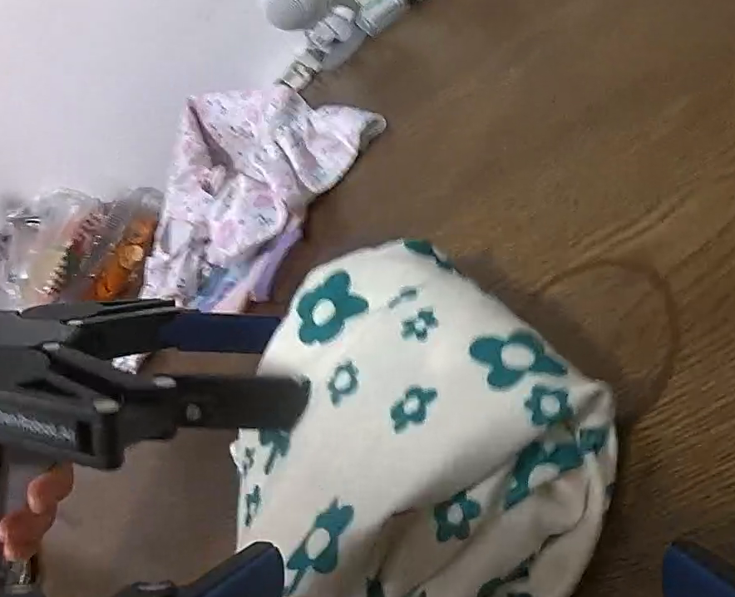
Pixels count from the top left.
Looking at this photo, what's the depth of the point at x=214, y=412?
I'd say 22.6 cm.
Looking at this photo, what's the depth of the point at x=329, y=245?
I'd say 41.0 cm.
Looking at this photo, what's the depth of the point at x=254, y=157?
I'd say 52.0 cm.
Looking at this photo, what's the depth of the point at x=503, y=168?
I'd say 30.7 cm.
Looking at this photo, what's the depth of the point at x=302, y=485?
I'd say 20.6 cm.
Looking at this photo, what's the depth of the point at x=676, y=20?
I'd say 27.1 cm.
